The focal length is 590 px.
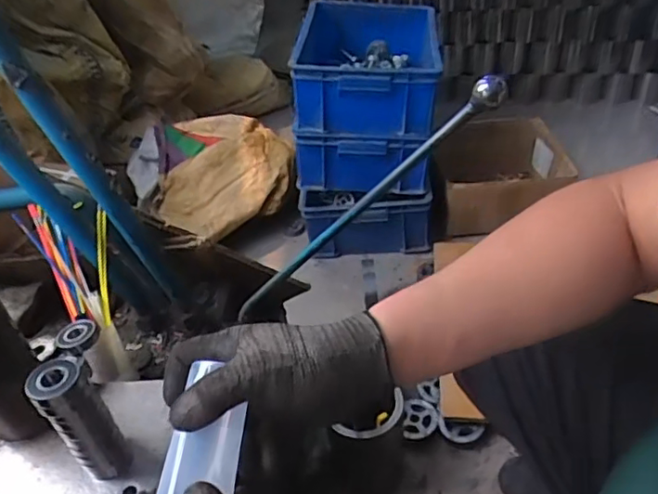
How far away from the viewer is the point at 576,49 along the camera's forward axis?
6.219ft

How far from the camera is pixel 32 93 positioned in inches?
21.02

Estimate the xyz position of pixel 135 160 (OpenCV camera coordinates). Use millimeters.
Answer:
(-490, -219, 1516)

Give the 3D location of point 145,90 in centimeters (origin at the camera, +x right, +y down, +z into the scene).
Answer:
(-51.9, -44.2, 169.6)

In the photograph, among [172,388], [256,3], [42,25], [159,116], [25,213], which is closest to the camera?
[172,388]

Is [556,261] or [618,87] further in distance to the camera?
[618,87]

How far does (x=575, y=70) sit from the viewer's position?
1.923 m

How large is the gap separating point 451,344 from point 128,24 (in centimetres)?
149.3

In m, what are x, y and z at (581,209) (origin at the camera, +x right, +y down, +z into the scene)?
(0.192, -0.029, 0.441)

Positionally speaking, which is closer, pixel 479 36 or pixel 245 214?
pixel 245 214

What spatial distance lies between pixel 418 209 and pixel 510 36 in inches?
36.26

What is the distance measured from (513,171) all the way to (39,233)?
1.334m

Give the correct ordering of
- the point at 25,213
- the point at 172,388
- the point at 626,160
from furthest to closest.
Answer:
the point at 626,160 > the point at 25,213 > the point at 172,388

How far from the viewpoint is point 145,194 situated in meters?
1.468

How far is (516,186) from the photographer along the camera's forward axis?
1316 millimetres

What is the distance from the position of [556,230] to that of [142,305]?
19.95 inches

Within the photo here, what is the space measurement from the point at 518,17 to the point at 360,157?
961 millimetres

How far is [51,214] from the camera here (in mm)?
638

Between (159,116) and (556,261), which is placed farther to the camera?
(159,116)

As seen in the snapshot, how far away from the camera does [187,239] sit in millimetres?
777

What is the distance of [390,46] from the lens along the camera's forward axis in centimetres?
136.4

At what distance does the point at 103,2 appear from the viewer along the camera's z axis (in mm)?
1572

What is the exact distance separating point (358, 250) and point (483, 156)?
47.5cm
